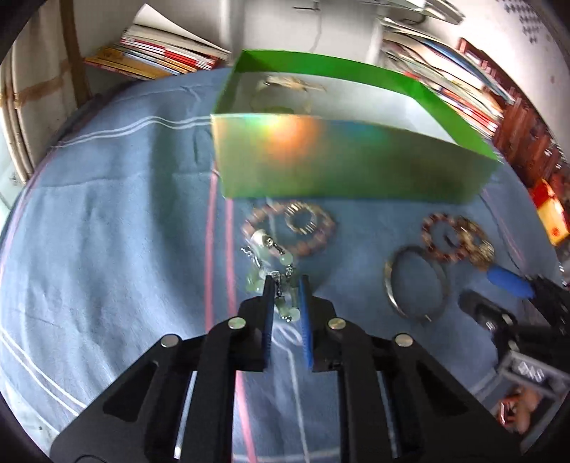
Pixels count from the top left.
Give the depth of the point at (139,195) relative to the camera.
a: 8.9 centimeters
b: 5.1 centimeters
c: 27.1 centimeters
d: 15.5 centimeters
d
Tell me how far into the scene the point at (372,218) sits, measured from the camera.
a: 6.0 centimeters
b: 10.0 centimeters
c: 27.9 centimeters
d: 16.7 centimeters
d
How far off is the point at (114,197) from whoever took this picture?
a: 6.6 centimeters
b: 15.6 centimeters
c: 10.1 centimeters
b
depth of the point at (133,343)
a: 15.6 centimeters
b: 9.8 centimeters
b
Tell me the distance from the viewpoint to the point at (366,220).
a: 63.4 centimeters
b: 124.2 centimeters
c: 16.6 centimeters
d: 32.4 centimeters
c
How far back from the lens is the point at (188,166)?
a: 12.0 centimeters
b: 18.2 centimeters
b
